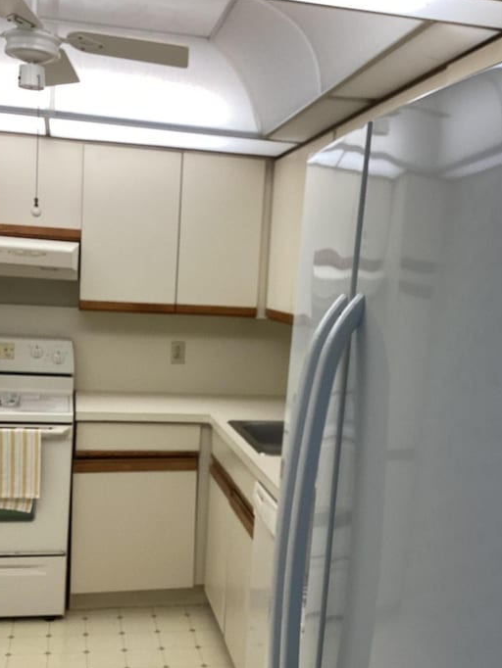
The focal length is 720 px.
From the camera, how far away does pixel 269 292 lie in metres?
3.40

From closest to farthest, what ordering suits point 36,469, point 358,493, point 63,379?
point 358,493 → point 36,469 → point 63,379

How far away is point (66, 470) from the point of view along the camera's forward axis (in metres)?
2.98

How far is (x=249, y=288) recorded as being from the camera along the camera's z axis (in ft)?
11.2

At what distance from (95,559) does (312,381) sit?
8.03 feet

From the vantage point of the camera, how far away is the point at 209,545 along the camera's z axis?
3179mm

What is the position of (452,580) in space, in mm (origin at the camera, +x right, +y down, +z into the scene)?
(192, 235, 688)

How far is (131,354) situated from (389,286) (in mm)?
2862

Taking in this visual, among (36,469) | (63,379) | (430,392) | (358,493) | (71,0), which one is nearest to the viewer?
(430,392)

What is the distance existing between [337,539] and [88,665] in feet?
7.13

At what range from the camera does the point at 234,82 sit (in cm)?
284

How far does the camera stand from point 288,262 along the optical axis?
10.1ft

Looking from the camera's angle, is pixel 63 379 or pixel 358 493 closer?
pixel 358 493

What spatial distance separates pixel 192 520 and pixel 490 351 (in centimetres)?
272

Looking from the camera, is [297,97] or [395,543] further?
[297,97]

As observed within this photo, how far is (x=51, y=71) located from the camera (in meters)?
2.04

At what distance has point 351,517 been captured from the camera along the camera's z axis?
905mm

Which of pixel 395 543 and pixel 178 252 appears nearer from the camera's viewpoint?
pixel 395 543

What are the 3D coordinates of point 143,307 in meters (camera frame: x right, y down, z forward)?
(-0.50, -0.12, 3.32)

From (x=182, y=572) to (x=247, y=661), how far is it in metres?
1.00

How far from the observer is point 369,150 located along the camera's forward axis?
0.97 metres

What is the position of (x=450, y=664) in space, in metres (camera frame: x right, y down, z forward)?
(0.19, 0.32, 0.69)

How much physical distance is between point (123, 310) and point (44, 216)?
21.2 inches
